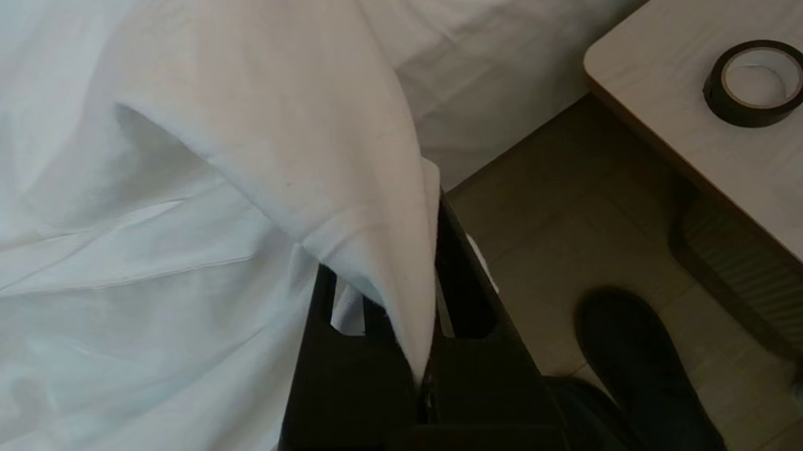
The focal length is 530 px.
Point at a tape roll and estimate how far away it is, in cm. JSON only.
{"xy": [767, 54], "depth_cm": 34.6}
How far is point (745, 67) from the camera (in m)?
0.355
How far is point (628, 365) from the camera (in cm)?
76.9
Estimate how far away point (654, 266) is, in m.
0.839
